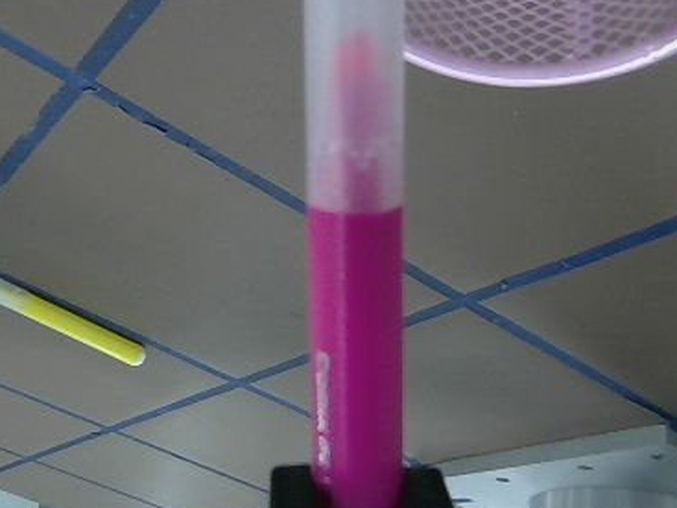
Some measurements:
> Which is nearer to us in this shot, point 576,80 or point 89,61?
Point 576,80
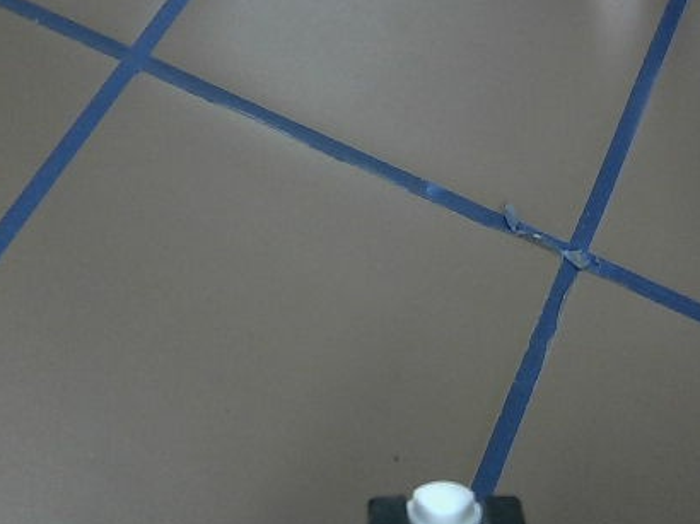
> Which is nearer to us in this shot, point 422,130 or point 613,427?
Point 613,427
